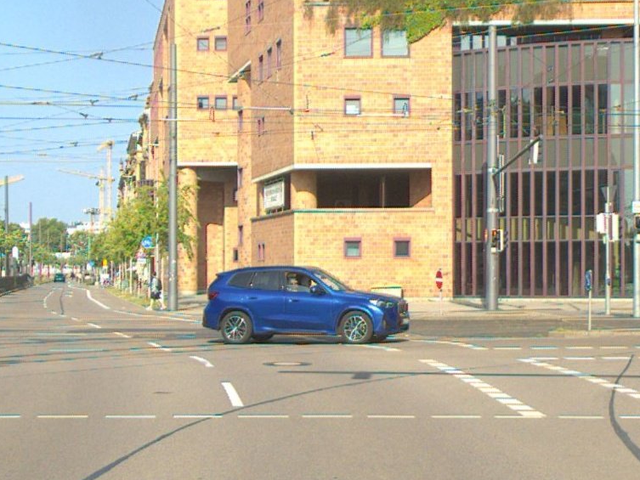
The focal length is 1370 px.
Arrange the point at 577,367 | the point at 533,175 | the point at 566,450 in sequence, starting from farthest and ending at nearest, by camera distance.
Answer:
the point at 533,175, the point at 577,367, the point at 566,450

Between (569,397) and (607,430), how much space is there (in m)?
3.50

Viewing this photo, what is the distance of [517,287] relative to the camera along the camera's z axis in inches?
2580

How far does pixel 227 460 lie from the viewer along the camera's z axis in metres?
11.2

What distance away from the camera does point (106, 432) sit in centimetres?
1305

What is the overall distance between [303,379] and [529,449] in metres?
7.80

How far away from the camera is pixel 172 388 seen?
59.1ft

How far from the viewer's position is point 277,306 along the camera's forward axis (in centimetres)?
2949

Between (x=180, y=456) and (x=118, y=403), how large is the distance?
4.86m

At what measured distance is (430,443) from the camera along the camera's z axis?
1236cm

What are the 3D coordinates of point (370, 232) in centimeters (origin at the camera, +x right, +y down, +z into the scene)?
(250, -35, 6704)

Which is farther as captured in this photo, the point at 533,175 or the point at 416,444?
the point at 533,175

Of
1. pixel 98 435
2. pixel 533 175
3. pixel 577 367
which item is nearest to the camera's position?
pixel 98 435

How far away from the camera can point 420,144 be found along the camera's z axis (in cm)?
6700

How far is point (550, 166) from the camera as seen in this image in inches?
2555

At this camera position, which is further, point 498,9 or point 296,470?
point 498,9

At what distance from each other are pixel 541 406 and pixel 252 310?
1419cm

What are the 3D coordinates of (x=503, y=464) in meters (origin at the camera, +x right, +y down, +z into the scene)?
(1.50, 1.75, 11.15)

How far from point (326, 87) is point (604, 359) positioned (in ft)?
147

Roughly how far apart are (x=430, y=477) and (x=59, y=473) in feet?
9.09

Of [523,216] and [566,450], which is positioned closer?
[566,450]

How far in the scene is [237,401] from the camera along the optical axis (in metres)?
16.3

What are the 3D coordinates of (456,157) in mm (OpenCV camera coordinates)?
(6743, -3881, 67469)
